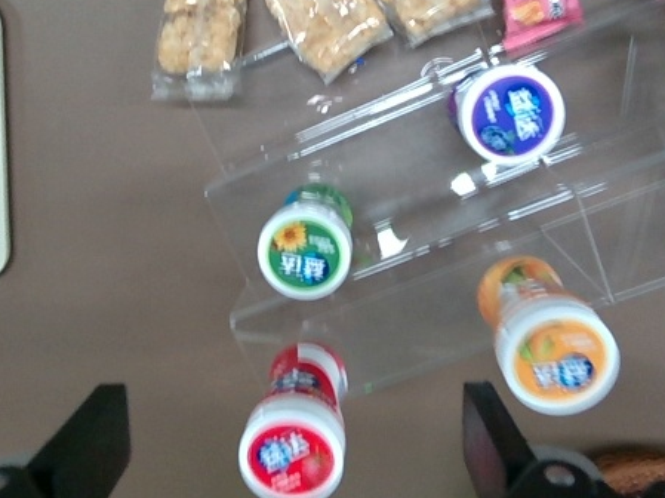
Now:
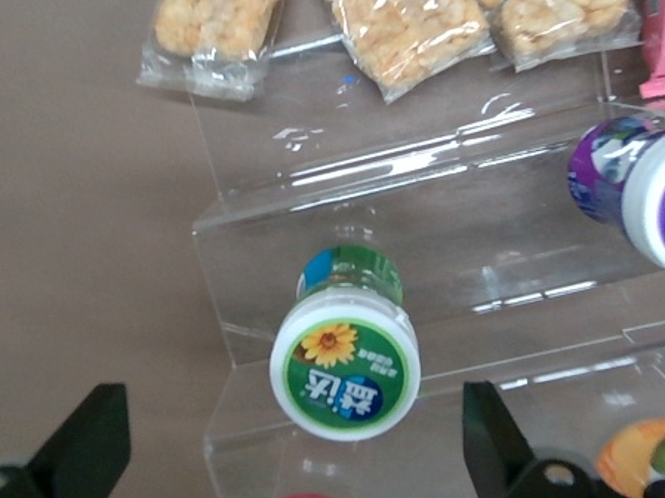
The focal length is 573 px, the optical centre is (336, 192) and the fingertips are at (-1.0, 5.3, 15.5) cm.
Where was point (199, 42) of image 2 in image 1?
[189, 63]
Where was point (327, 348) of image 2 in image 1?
[289, 238]
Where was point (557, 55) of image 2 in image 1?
[437, 31]
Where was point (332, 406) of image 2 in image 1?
[299, 274]
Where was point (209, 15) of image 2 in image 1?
[193, 43]
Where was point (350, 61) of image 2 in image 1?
[297, 59]
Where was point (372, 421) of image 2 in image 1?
[325, 281]
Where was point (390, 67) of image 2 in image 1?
[323, 59]
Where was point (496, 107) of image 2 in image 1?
[409, 74]
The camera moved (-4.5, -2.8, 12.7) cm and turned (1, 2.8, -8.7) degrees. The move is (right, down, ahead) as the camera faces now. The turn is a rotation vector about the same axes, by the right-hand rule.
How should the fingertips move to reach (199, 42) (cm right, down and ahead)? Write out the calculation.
Same point in image 1: (189, 63)
Lens distortion: small
Without the rotation = (189, 63) rotated by (-1, -2.8, 8.7) degrees = (180, 49)
Disparity in x = 180 − 199 = -19 px
Pixels from centre = 180 − 336 = -156 px
Depth = (focal length × move right − pixels from centre × move ahead) / disparity = (573 × (-4.5) − (-156) × 12.7) / (-19) = (-2578.5 − (-1981.2)) / (-19) = -597.3 / (-19) = 31.4 cm
Right of the camera = (x − centre x) × depth / focal length = (199 − 336) × 31.4 / 573 = -7.5 cm
Down from the camera = (y − centre y) × depth / focal length = (42 − 192) × 31.4 / 573 = -8.2 cm
From the fingertips = (right, down, depth) − fingertips = (-7.5, -8.2, 31.4) − (-1.0, 5.3, 15.5) = (-6.5, -13.5, 15.9) cm
If I closed now, would that point be between the fingertips? no
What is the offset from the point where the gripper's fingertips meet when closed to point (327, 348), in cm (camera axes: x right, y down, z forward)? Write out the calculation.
Same point in image 1: (289, 238)
Lens distortion: small
Without the rotation = (289, 238) rotated by (-1, -2.8, 8.7) degrees = (253, 238)
Disparity in y = 238 − 348 = -110 px
Pixels from centre = 238 − 192 = 46 px
Depth = (focal length × move down − pixels from centre × move ahead) / disparity = (573 × (-2.8) − 46 × 12.7) / (-110) = (-1604.4 − 584.2) / (-110) = -2188.6 / (-110) = 19.9 cm
Right of the camera = (x − centre x) × depth / focal length = (327 − 336) × 19.9 / 573 = -0.3 cm
Down from the camera = (y − centre y) × depth / focal length = (348 − 192) × 19.9 / 573 = 5.4 cm
From the fingertips = (right, down, depth) − fingertips = (-0.3, 5.4, 19.9) − (-1.0, 5.3, 15.5) = (0.7, 0.1, 4.4) cm
If I closed now, would that point be between the fingertips? no
